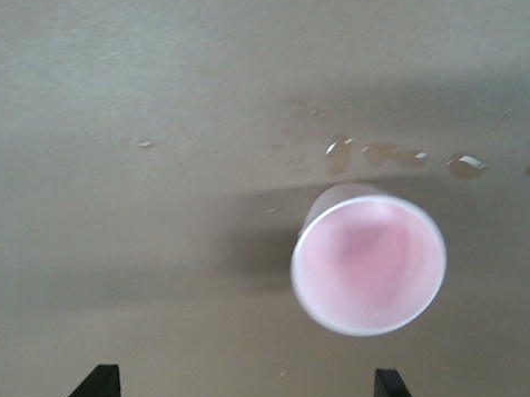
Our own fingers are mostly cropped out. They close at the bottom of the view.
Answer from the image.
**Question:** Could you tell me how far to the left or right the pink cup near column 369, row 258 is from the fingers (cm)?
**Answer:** right 7.5 cm

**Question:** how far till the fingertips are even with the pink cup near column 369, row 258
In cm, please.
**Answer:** 13.8 cm

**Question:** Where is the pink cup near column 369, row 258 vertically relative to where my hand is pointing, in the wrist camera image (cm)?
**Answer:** up 3.0 cm

